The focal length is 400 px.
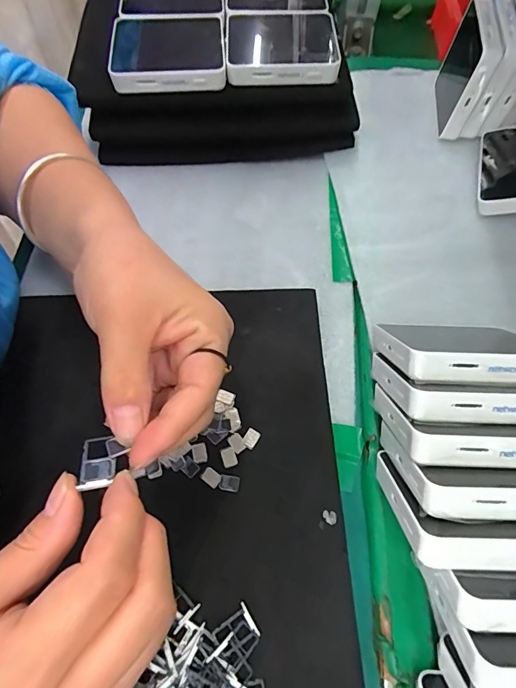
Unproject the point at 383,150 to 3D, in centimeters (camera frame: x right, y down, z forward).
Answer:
(12.5, -19.2, 40.1)

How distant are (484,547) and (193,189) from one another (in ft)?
1.15

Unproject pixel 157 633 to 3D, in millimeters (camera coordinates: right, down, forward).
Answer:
(-36, 103, 143)

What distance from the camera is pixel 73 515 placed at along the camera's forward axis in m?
0.16

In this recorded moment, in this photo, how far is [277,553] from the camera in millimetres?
249

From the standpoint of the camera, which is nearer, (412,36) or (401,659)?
(401,659)

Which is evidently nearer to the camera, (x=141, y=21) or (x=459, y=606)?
(x=459, y=606)

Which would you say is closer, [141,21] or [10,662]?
[10,662]

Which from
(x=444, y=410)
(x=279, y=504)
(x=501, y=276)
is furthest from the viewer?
(x=501, y=276)

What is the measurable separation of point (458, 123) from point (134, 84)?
1.001 ft

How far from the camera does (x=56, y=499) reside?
160 millimetres

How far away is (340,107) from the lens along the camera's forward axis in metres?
0.37

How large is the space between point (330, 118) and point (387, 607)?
39.3cm

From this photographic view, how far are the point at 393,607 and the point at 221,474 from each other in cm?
12.8

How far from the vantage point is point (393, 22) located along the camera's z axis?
0.55m

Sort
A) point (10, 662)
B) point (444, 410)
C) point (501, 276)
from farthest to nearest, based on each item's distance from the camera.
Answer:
point (501, 276) → point (444, 410) → point (10, 662)

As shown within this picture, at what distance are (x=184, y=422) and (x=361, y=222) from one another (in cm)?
26.6

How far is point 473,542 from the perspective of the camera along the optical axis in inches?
7.20

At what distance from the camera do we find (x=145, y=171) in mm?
379

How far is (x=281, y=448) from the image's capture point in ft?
0.90

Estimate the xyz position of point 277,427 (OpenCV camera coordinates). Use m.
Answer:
(0.013, 0.058, 0.280)

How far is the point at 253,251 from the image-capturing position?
35.7 centimetres

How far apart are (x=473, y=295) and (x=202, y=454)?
0.25 metres
